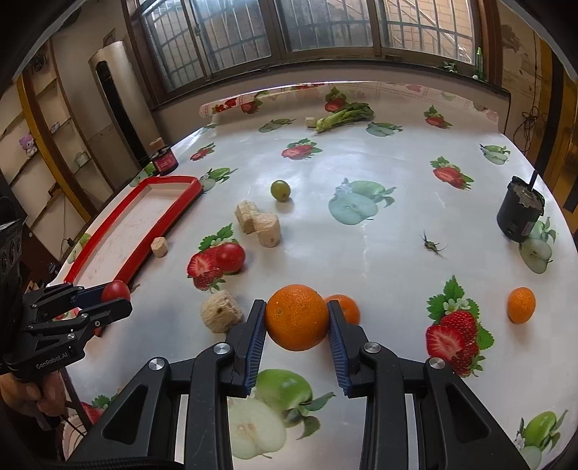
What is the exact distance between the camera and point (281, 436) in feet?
0.407

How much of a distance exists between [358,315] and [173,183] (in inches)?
15.46

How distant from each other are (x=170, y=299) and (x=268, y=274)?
12.1 centimetres

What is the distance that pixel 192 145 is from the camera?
550mm

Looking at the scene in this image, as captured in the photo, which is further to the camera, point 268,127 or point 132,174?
point 132,174

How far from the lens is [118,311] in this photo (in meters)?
0.144

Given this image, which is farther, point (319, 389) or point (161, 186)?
point (161, 186)

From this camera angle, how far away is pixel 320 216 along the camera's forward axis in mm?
260

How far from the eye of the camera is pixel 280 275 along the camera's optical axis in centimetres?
21.9

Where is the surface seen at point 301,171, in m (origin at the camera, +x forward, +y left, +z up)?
(0.329, -0.009, 0.119)

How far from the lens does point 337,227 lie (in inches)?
9.62

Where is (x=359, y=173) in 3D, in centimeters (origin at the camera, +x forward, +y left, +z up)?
(30.4, -9.5, 11.0)

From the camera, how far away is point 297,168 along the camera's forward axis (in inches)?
13.29

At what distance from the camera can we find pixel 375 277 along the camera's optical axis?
19.8 centimetres

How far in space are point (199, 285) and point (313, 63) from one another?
1.342m

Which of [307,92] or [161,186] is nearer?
[161,186]

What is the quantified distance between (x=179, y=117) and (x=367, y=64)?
5.304 feet
